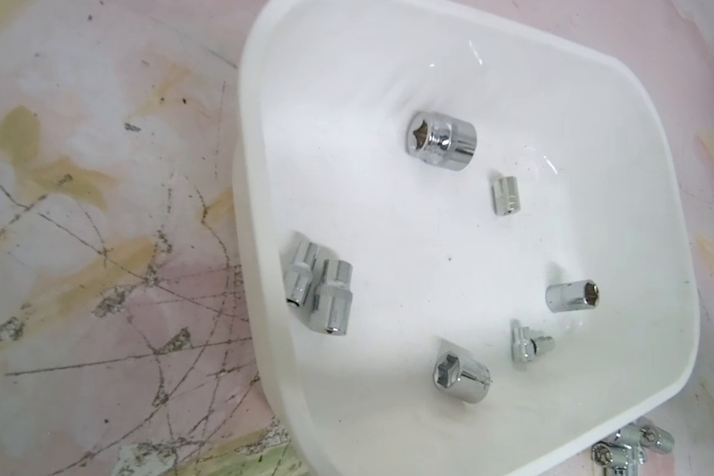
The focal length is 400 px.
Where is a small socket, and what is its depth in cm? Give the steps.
Position in the image: (575, 295)
Endpoints: (546, 298), (599, 293)
Apparent size = sqrt((599 - 546)**2 + (298 - 293)**2) = 53 px
Real size ~ 3.2 cm
Depth = focal length * real size / apparent size = 400 * 3.2 / 53 = 24.2 cm
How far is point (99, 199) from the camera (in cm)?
14.6
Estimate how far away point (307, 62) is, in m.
0.16
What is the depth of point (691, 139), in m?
0.40
